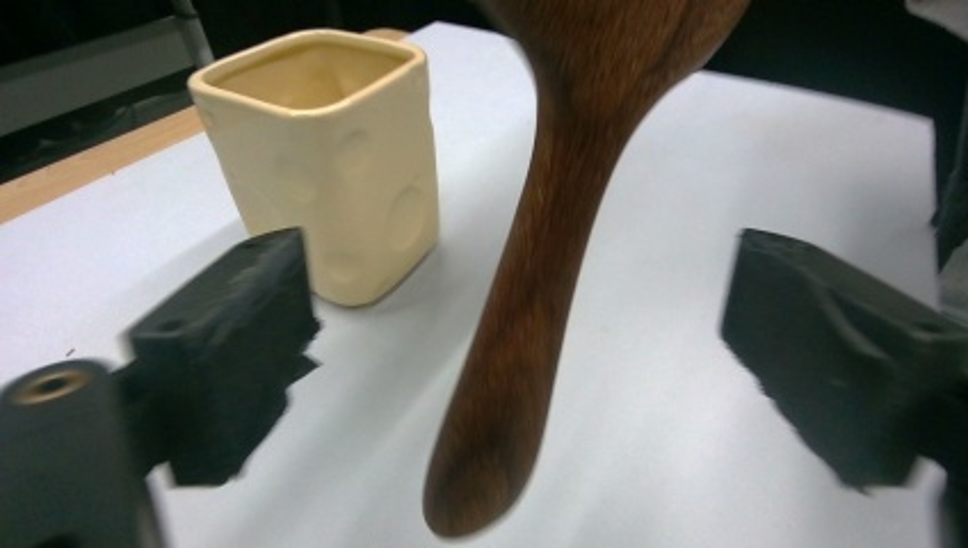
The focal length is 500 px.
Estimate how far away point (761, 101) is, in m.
0.439
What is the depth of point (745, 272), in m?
0.086
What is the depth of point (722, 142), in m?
0.385
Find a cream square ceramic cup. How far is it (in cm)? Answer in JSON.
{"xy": [341, 142], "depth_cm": 18.9}
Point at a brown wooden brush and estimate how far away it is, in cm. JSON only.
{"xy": [612, 51], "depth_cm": 8.1}
